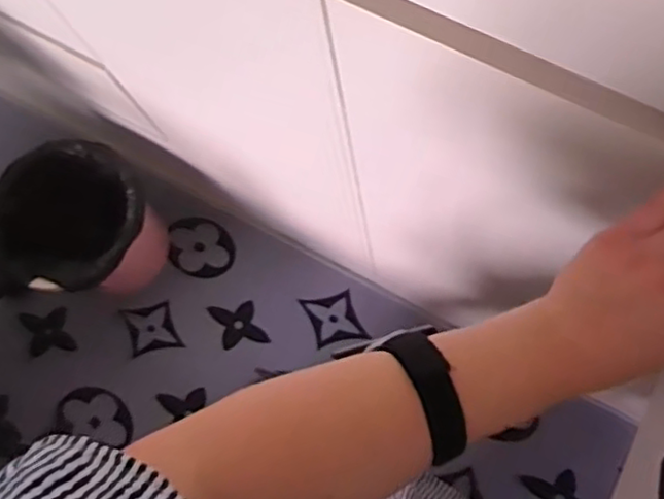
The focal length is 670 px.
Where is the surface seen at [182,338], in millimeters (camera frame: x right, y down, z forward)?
(-334, 193, 1582)

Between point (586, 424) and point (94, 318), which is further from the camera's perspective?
point (94, 318)

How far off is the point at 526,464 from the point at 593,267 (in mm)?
1148

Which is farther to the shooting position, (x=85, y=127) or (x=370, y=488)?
(x=85, y=127)

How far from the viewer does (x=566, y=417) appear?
140.6 centimetres

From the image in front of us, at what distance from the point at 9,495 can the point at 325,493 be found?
13.8 centimetres

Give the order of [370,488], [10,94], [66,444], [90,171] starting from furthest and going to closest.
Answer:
[10,94] → [90,171] → [370,488] → [66,444]

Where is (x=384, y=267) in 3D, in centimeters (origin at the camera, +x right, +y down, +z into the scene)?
(9.9, 3.0, 126.5)

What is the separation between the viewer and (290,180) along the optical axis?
4.635ft

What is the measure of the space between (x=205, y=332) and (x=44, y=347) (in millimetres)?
372

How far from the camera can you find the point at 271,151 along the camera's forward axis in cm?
141.2

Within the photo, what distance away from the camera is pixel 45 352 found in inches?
63.76

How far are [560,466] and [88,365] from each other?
106.1 cm

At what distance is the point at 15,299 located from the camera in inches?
63.47

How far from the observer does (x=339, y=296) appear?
1549mm

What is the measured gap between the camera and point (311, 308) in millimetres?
1565

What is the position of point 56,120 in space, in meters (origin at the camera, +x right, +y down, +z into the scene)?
(-0.718, -0.342, 1.774)

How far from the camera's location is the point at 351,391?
0.363 meters

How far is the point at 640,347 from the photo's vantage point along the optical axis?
37.0 centimetres

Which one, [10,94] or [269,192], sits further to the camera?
[10,94]

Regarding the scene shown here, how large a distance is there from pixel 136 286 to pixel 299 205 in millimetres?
501

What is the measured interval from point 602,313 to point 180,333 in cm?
131.0

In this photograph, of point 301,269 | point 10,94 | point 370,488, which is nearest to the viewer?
point 370,488
